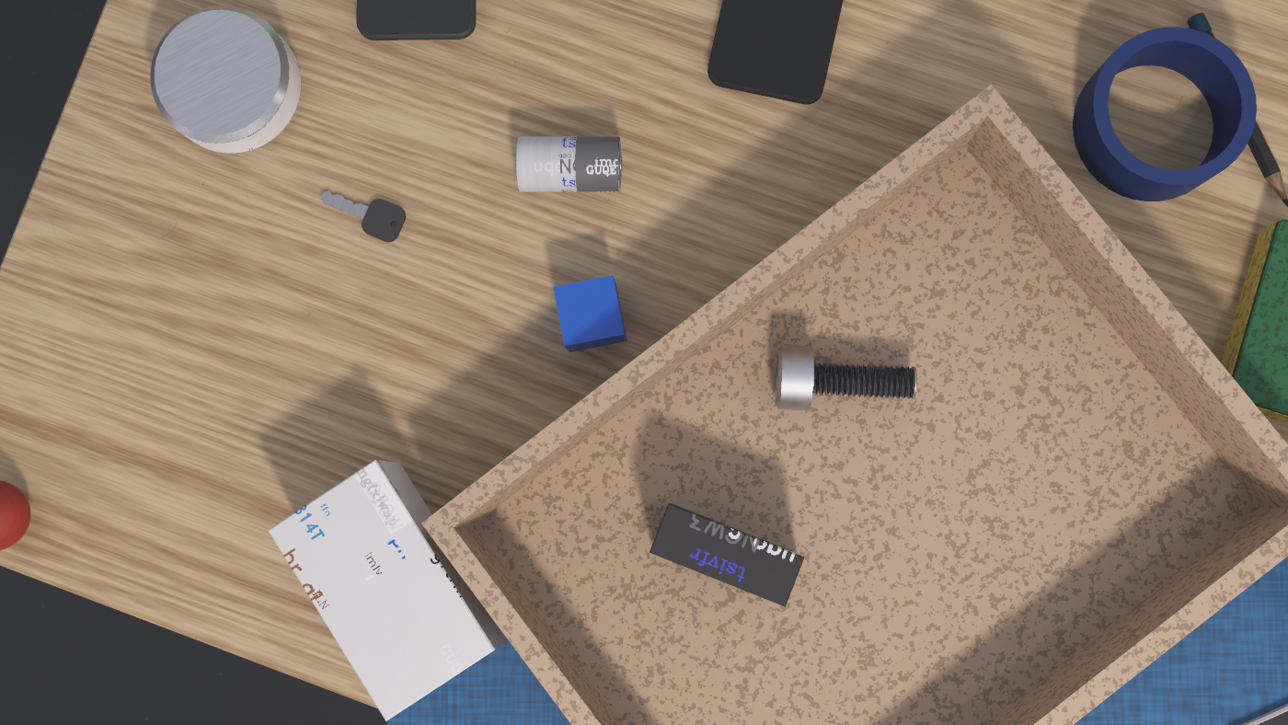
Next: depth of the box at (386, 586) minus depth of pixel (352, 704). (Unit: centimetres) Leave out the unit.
-69.3
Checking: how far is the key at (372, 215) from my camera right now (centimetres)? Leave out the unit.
90.9
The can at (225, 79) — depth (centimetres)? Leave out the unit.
88.8
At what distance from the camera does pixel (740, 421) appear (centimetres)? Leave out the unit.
88.6
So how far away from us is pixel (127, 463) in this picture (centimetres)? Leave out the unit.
90.4
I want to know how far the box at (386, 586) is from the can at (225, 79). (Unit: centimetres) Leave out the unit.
32.1
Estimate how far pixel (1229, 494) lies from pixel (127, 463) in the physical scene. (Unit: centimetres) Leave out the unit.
66.1
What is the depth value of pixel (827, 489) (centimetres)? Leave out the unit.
88.0
